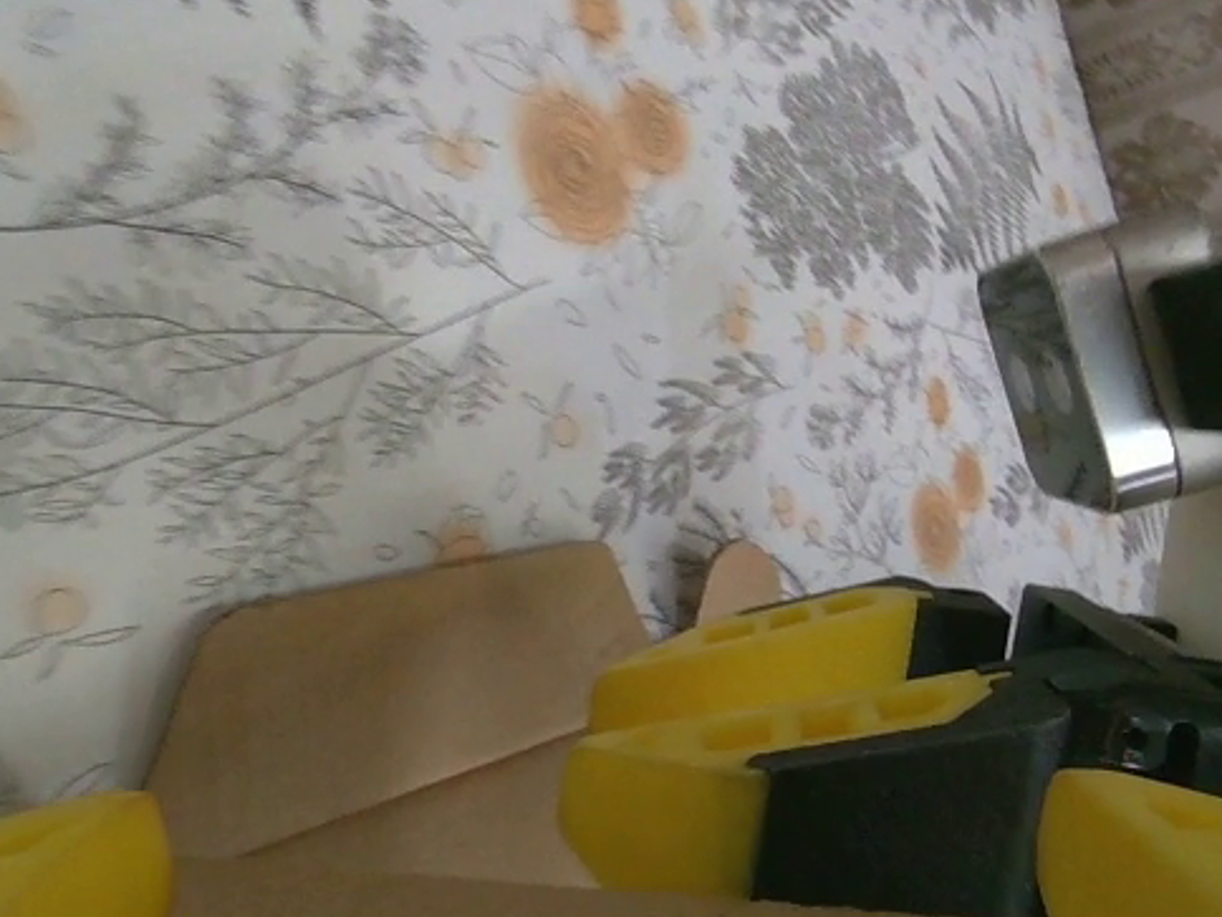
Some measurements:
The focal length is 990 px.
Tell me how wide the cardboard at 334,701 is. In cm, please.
Around 4.8 centimetres
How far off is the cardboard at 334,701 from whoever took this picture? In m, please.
Around 0.208 metres
